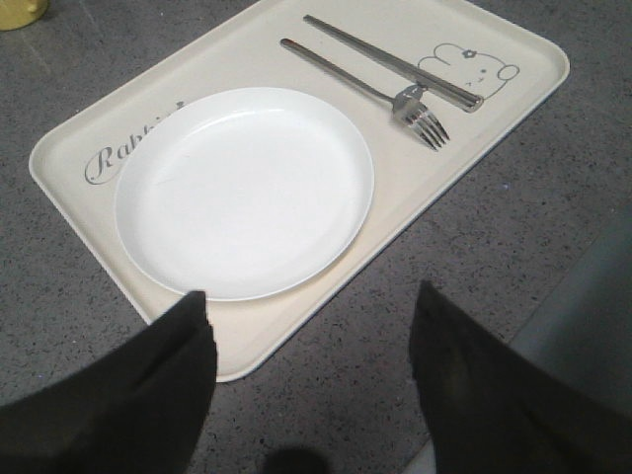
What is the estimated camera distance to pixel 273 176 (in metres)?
0.36

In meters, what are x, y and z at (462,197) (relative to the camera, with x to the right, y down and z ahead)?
(0.103, -0.012, 0.343)

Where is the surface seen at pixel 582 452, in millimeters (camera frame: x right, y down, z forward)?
(33, 30, 62)

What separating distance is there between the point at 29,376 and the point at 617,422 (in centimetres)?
32.8

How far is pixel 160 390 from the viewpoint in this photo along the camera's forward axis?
0.270 feet

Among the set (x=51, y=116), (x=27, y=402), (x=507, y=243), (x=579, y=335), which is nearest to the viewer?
(x=27, y=402)

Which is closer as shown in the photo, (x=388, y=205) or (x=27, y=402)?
(x=27, y=402)

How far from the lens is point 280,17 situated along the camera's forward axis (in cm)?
46.7

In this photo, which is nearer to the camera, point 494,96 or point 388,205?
point 388,205

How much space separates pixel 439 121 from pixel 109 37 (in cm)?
33.1

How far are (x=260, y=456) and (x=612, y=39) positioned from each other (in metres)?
0.42

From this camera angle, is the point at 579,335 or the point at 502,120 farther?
the point at 502,120

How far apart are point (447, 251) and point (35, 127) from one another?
1.171 feet

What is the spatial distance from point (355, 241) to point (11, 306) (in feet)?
0.77

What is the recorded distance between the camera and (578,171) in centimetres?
34.6

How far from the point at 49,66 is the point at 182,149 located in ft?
0.62

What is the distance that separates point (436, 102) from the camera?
1.282ft

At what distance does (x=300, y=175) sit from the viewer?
36.1 centimetres

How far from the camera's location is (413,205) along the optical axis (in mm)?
341

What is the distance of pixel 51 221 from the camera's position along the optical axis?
36.4cm

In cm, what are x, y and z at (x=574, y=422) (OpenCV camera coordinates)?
(3.6, 2.9, 6.7)

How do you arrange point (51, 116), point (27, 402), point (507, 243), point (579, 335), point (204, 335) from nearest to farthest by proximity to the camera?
point (27, 402) → point (204, 335) → point (579, 335) → point (507, 243) → point (51, 116)

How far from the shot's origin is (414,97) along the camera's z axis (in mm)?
393
